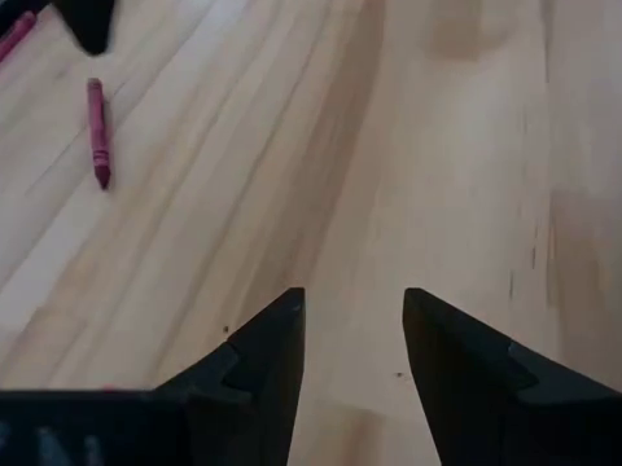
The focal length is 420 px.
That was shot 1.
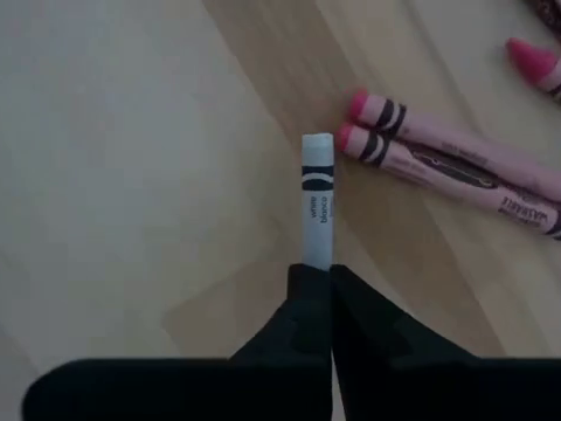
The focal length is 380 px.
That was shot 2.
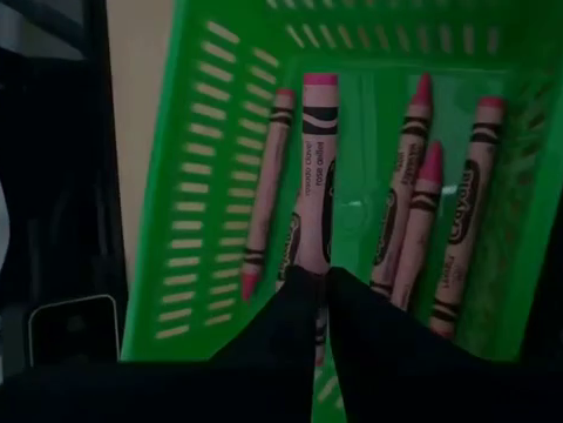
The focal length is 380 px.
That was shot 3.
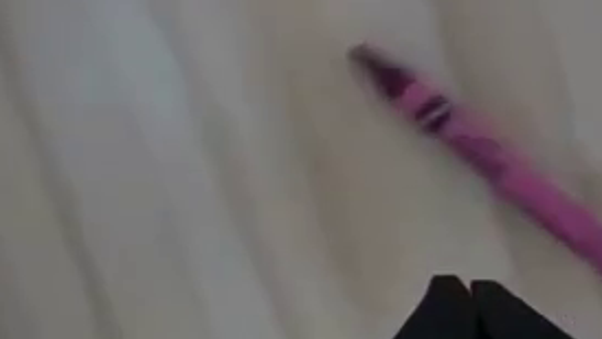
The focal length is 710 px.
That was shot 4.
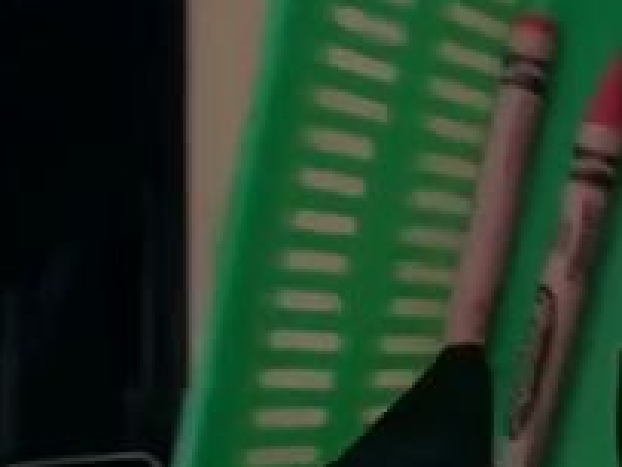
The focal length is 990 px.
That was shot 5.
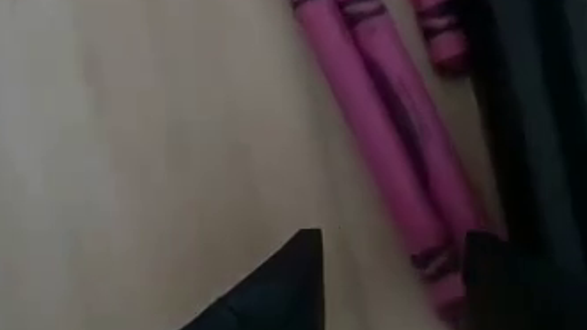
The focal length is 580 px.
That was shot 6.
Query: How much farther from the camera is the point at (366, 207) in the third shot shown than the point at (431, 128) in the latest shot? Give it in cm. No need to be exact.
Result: 3
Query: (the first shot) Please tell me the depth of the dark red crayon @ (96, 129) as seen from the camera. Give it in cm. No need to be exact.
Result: 25
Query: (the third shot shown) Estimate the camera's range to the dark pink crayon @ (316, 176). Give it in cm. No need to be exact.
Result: 10
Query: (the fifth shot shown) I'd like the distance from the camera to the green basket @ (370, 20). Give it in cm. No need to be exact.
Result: 17
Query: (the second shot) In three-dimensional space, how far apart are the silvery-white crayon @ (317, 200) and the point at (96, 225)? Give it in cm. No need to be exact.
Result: 7
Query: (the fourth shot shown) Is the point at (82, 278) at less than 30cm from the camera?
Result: Yes.
